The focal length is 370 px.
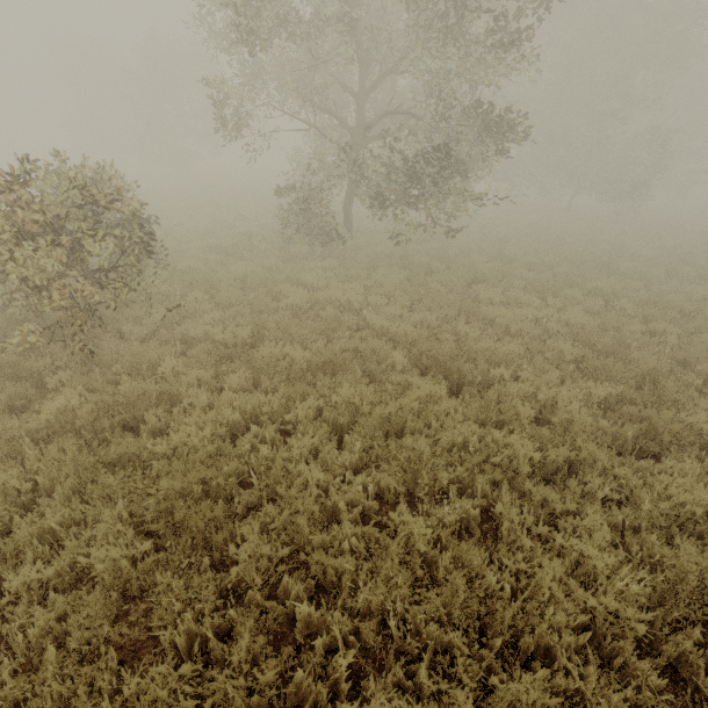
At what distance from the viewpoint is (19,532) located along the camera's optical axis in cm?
355

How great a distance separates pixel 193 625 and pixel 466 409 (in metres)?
4.01

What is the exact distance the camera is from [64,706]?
261cm

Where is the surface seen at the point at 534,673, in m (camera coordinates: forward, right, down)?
(2.84, 1.39, 2.46)

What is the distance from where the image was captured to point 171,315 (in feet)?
24.6

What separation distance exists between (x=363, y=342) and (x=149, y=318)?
4.23 meters

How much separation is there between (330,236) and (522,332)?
8.50 m

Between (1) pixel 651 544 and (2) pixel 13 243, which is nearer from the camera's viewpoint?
(1) pixel 651 544

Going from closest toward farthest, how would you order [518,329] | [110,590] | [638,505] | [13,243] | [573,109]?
[110,590] < [638,505] < [13,243] < [518,329] < [573,109]

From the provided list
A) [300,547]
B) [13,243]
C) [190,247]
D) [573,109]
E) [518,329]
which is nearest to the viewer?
[300,547]

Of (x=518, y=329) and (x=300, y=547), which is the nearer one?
(x=300, y=547)

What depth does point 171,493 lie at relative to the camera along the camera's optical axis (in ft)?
13.0

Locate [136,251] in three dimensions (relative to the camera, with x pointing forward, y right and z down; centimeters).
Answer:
(645, -373, -176)

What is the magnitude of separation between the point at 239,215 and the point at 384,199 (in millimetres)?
9143

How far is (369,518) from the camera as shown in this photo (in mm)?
4253

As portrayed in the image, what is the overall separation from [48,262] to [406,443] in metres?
6.00

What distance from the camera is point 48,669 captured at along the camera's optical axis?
2774mm

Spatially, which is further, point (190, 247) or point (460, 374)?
point (190, 247)

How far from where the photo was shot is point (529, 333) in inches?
317

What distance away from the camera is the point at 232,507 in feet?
13.6

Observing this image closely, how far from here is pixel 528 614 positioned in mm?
3133

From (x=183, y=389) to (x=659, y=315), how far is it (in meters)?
11.3
